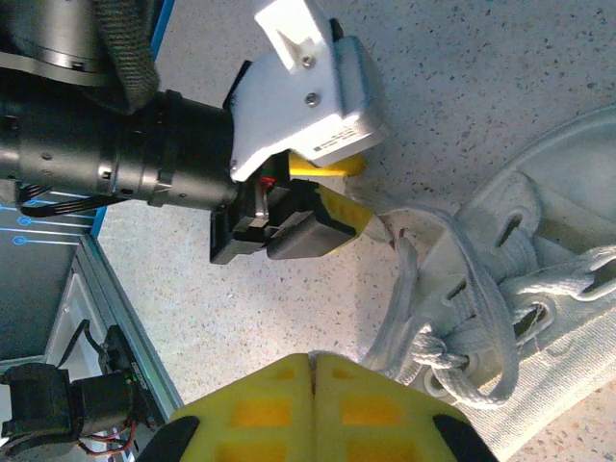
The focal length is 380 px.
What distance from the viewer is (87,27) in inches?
5.09

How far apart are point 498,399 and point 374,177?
6.54 inches

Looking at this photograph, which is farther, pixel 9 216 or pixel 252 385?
pixel 9 216

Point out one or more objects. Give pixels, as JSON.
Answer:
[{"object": "lace strand", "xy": [395, 308]}]

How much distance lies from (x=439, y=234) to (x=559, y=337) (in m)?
0.10

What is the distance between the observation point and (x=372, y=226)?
26.4 centimetres

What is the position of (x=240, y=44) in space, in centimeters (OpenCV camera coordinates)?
(-7.2, -19.8, 39.0)

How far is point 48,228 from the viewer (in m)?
0.61

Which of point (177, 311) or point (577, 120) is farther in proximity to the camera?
point (177, 311)

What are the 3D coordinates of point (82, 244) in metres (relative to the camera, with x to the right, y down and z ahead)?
(-0.390, 0.017, 0.642)

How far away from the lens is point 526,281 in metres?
0.14

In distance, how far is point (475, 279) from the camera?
0.15m

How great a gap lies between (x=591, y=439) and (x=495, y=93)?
185 mm

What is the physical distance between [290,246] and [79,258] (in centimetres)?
57.2

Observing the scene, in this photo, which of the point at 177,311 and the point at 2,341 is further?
the point at 2,341

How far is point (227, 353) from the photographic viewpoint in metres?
0.36

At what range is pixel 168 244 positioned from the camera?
1.482 ft

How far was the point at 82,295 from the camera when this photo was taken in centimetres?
62.2
